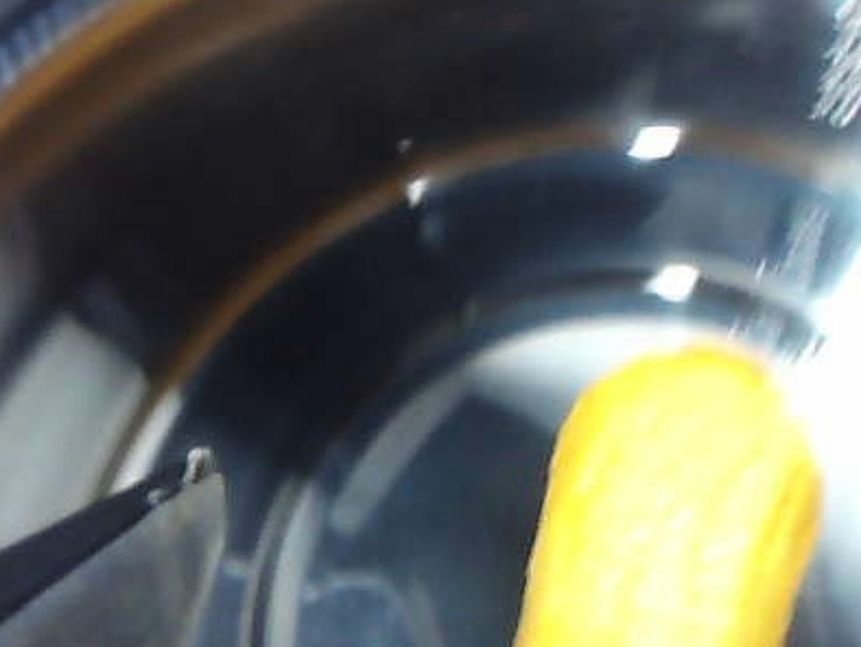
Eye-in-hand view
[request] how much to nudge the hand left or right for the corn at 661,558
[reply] Estimate: 1.2 centimetres right.
